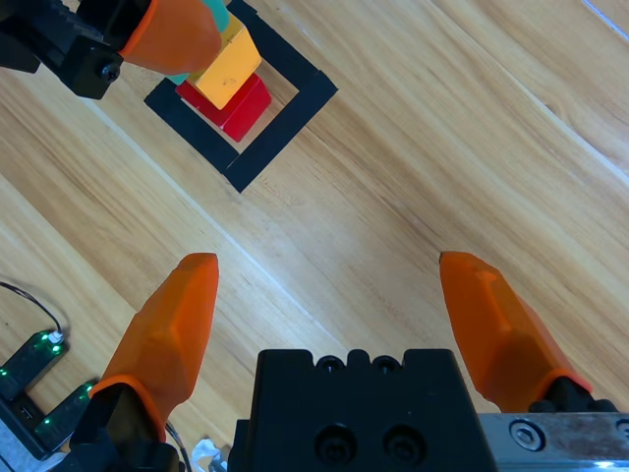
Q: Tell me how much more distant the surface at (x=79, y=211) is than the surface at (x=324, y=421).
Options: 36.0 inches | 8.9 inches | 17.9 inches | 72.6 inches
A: 8.9 inches
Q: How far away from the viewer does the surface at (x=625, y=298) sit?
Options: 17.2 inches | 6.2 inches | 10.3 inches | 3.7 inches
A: 10.3 inches
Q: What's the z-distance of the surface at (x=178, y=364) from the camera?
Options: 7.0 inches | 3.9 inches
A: 3.9 inches
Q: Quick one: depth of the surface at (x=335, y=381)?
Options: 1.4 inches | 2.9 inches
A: 2.9 inches
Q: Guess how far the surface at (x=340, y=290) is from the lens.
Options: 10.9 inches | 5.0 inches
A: 10.9 inches
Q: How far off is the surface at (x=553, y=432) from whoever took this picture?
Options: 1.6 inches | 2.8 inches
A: 2.8 inches
